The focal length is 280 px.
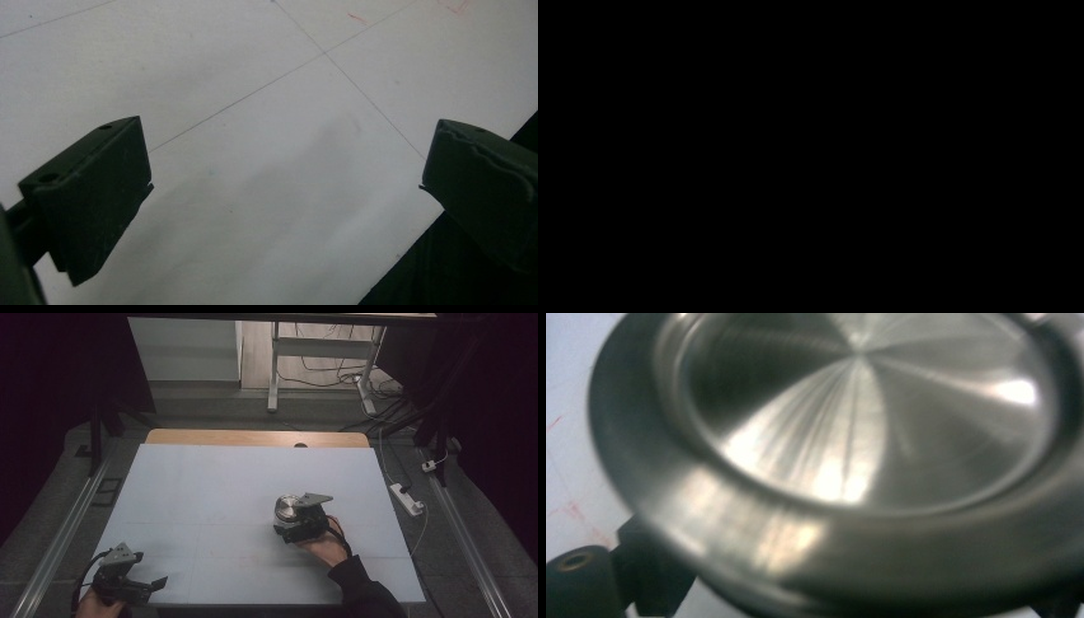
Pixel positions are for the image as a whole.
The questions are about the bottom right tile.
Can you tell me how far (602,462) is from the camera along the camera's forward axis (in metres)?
0.16

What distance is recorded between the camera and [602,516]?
145mm

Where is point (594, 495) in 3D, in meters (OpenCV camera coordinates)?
(-0.122, 0.017, 0.152)

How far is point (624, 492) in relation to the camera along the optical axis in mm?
142

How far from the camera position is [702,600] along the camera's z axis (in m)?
0.10

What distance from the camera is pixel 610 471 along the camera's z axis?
0.16 m

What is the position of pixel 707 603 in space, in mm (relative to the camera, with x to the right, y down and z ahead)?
(-38, 49, 97)

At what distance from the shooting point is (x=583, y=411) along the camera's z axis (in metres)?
0.19

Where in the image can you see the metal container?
[863, 440]

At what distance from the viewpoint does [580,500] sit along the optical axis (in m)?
0.15

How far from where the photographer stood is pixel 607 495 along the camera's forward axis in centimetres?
14.9
